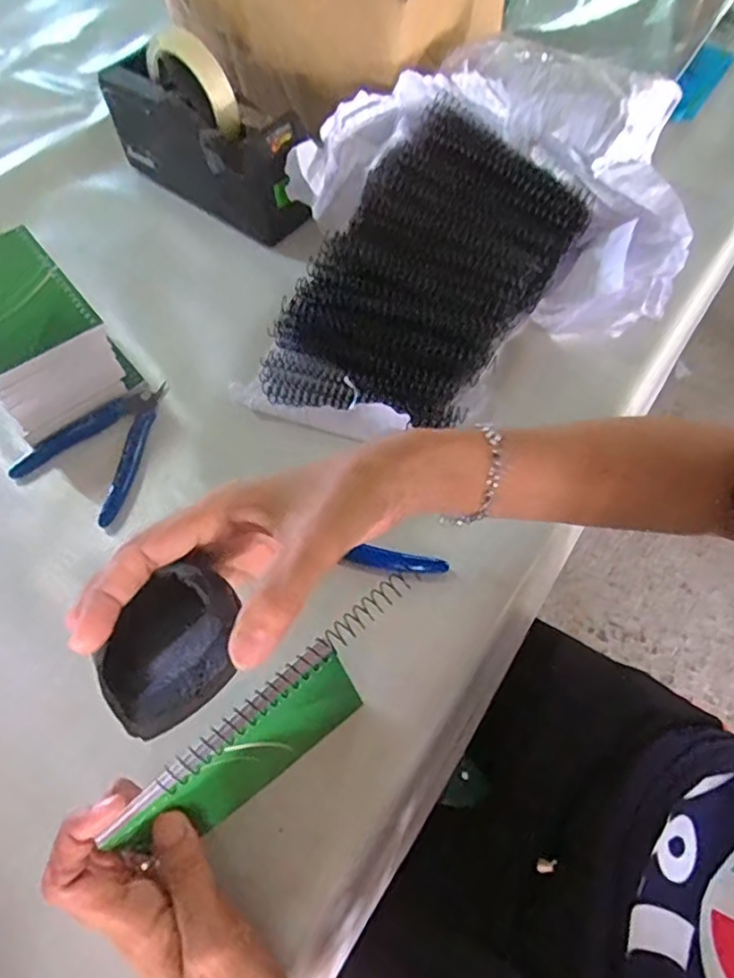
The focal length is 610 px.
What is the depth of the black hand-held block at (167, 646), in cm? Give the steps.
Edge pixels: (102, 695), (239, 597)
Real span ≈ 7.2 cm
Apparent span = √((239 - 102)² + (695 - 597)²) = 168 px
Distance from the camera = focal length · real span / apparent span = 610 · 7.2 / 168 = 26.1 cm
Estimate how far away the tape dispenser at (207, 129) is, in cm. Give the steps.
Edge pixels: (113, 64), (301, 225)
Real span ≈ 22.6 cm
Apparent span = √((301 - 113)² + (225 - 64)²) = 248 px
Distance from the camera = focal length · real span / apparent span = 610 · 22.6 / 248 = 55.6 cm
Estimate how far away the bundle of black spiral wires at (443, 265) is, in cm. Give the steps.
Edge pixels: (469, 115), (282, 405)
Real span ≈ 28.0 cm
Apparent span = √((469 - 282)² + (405 - 115)²) = 345 px
Distance from the camera = focal length · real span / apparent span = 610 · 28.0 / 345 = 49.5 cm
